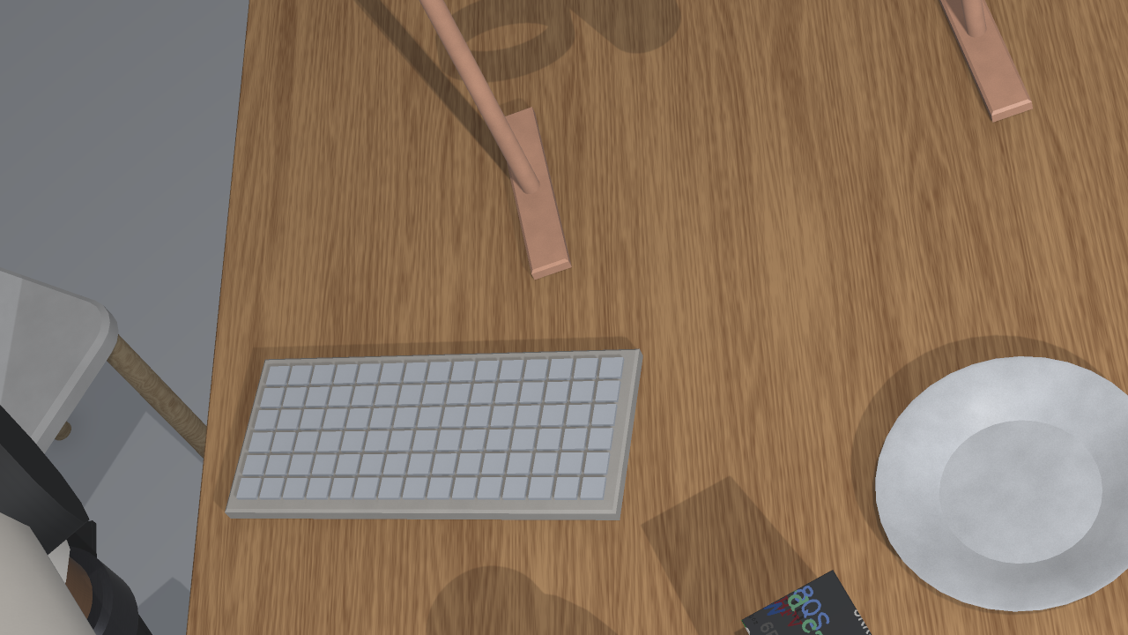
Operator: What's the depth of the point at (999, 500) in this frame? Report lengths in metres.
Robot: 1.16 m
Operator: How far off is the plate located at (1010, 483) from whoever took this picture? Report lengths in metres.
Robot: 1.16 m
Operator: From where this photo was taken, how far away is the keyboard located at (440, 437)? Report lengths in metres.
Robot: 1.30 m
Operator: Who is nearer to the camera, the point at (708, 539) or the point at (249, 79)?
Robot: The point at (708, 539)
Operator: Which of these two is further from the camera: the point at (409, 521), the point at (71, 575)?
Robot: The point at (409, 521)
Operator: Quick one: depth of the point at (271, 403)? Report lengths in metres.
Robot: 1.36 m
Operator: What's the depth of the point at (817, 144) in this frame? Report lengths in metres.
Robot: 1.36 m
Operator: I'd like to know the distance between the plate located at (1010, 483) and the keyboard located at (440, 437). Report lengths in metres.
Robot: 0.40 m
